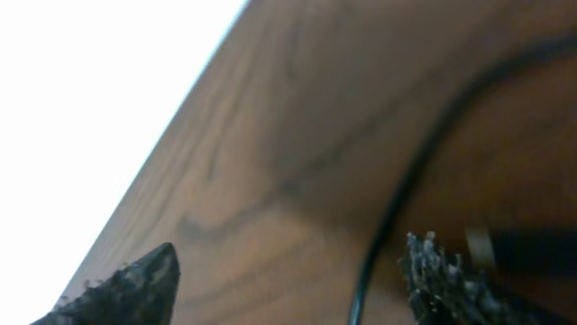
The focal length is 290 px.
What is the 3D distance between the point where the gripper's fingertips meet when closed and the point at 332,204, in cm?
3.3

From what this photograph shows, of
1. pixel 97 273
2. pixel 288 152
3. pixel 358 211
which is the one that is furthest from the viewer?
pixel 97 273

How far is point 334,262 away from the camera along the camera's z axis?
11.2 centimetres

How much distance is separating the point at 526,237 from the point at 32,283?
37.8 centimetres

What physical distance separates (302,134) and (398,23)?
2.16 inches

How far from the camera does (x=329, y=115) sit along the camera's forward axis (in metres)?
0.118

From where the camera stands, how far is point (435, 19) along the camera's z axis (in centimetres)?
9.5

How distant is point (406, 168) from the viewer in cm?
9.8

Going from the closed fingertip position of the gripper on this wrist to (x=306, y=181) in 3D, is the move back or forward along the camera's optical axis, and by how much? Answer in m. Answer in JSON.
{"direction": "forward", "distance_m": 0.028}

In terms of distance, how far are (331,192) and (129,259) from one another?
181mm

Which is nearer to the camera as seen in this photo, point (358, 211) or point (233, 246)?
point (358, 211)

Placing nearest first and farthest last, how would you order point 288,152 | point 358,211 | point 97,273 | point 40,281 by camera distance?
1. point 358,211
2. point 288,152
3. point 97,273
4. point 40,281

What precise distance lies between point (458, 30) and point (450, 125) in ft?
0.098

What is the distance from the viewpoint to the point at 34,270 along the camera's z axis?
0.267 m

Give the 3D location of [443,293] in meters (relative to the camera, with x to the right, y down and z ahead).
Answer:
(0.040, 0.034, 0.074)

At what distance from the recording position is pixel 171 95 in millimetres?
190

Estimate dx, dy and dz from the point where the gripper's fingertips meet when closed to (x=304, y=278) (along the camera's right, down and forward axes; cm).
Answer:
(0.8, 1.4, 2.6)

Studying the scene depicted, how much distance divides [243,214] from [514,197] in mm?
107

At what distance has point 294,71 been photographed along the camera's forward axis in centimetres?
13.1

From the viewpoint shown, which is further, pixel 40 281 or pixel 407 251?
pixel 40 281

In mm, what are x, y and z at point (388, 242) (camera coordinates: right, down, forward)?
(35, 28, 100)

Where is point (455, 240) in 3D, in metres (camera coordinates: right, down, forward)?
(0.051, 0.024, 0.087)

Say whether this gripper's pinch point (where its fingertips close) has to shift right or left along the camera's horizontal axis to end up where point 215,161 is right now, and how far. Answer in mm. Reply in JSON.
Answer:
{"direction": "left", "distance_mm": 38}

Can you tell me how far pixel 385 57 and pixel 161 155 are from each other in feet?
0.510

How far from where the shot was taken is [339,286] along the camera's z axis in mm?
110

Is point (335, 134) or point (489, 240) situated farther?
point (335, 134)

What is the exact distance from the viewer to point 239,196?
148mm
